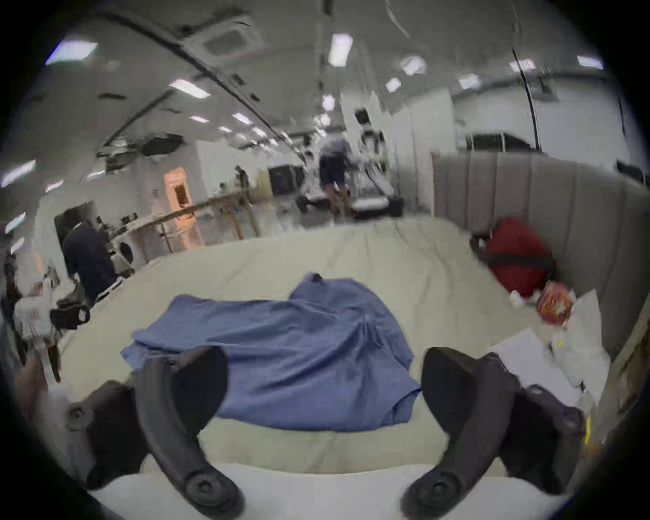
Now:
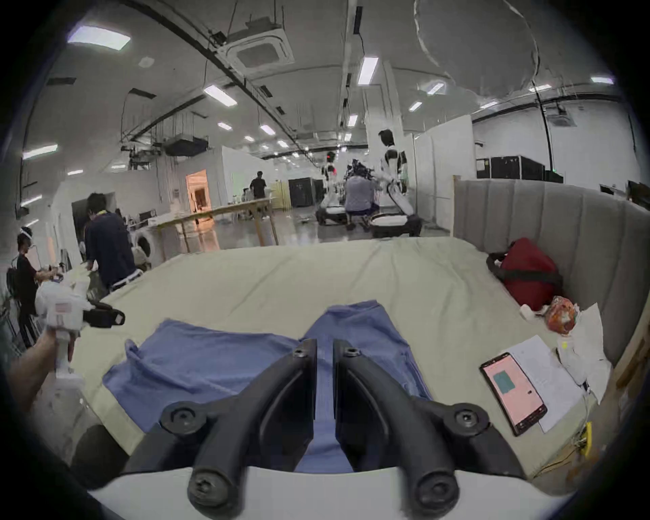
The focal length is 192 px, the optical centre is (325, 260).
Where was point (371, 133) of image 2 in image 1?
[347, 114]
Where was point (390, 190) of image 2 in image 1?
[369, 171]
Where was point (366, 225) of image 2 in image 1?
[347, 209]
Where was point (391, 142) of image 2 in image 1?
[367, 122]
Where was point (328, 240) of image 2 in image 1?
[312, 227]
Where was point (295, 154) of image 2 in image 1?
[272, 141]
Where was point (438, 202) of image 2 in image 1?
[420, 181]
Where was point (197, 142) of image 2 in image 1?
[172, 138]
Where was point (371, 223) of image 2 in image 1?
[351, 207]
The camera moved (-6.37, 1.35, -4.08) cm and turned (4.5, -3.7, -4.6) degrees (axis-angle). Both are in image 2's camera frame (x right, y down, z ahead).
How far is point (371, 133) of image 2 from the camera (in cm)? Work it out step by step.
Same point in image 1: (347, 114)
Lens distortion: too large to triangulate
Estimated depth ≈ 485.2 cm
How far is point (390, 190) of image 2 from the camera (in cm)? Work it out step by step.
Same point in image 1: (369, 171)
Lens distortion: too large to triangulate
Estimated depth ≈ 235.6 cm
